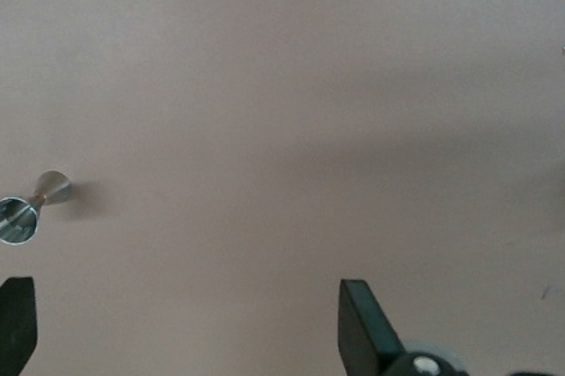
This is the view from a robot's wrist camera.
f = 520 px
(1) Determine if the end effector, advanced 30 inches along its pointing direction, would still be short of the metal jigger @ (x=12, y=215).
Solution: no
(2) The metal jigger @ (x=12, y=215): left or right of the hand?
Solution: The answer is left.
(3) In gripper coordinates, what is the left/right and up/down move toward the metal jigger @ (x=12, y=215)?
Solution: Go 7.6 inches to the left and 2.6 inches down.
